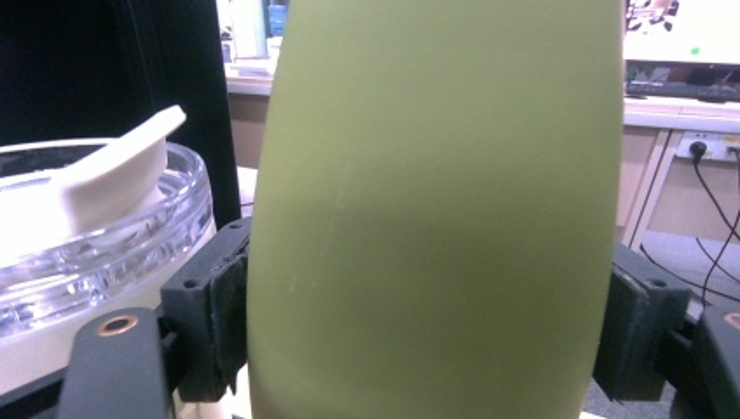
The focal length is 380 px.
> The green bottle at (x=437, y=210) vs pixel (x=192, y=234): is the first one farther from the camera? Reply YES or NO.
NO
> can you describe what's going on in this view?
a gripper has a large, smooth green object between its two fingers, right in front of the camera. off to the left there's a clear, round container with something white sticking up out of it. behind them it looks like an office or lab, with desks, a screen and some cables plugged into an outlet.
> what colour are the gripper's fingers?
they're a dark grey, almost black.
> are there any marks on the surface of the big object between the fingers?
a few faint, thin scratches
